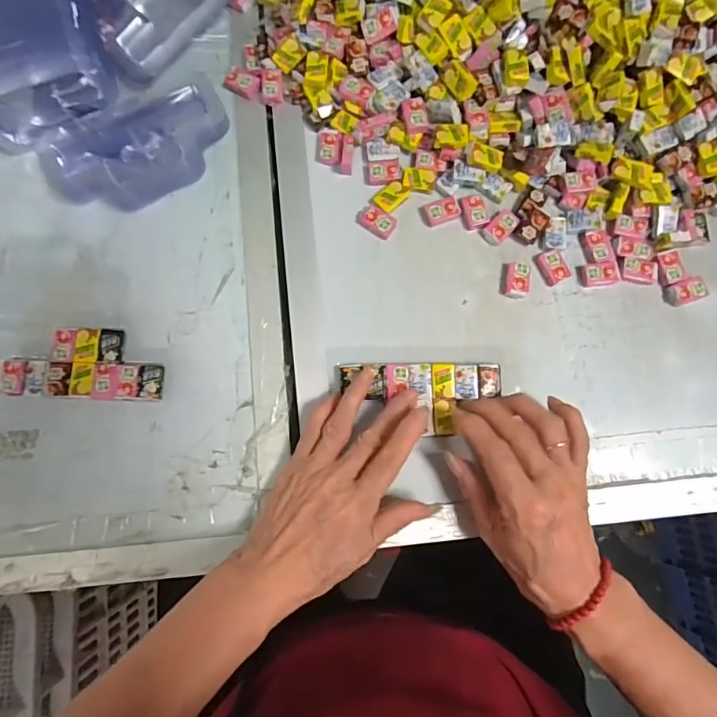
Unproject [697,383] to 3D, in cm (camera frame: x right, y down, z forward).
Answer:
(25.3, 1.8, 36.0)

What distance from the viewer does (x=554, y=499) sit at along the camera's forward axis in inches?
11.24

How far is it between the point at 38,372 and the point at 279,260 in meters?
0.20

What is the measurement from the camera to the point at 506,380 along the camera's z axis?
0.36 m

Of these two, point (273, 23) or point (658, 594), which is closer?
point (273, 23)

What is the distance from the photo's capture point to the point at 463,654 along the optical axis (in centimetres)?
34.7

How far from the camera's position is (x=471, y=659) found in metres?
0.35

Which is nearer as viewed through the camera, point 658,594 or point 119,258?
point 119,258

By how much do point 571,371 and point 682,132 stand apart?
206 millimetres

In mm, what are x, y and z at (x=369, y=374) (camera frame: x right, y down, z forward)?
(7, 11, 336)

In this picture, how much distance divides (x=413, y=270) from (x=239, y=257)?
13.8cm

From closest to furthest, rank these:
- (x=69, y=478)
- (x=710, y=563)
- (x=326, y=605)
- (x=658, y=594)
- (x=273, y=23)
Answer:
(x=69, y=478)
(x=273, y=23)
(x=326, y=605)
(x=710, y=563)
(x=658, y=594)

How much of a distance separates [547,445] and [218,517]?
0.23m

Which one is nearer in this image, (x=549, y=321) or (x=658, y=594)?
(x=549, y=321)

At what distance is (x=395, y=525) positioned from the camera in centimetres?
31.5

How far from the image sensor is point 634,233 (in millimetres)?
375

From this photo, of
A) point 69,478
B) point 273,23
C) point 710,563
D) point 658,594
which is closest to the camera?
point 69,478

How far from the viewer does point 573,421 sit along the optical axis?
12.56 inches

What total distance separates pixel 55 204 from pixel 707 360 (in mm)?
521

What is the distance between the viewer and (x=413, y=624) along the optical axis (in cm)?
35.4

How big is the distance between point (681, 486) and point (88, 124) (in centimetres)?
53.3

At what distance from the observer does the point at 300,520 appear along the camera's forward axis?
30.0 cm

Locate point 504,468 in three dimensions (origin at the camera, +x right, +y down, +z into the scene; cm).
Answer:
(8.8, 6.6, 29.0)
